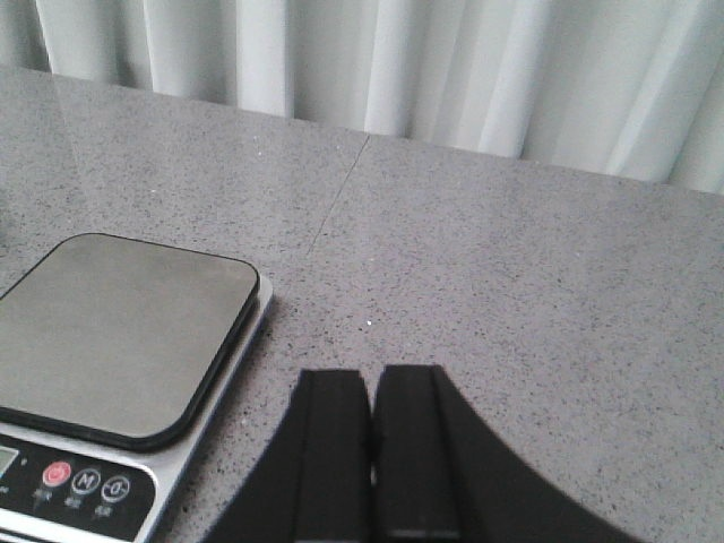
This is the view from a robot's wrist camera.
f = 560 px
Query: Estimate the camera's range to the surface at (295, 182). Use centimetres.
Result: Roughly 52.5 cm.
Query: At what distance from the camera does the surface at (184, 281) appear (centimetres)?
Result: Roughly 34.6 cm.
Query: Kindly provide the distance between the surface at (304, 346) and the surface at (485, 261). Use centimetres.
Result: Roughly 17.5 cm.
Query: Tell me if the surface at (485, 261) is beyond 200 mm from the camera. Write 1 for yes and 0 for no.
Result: 1
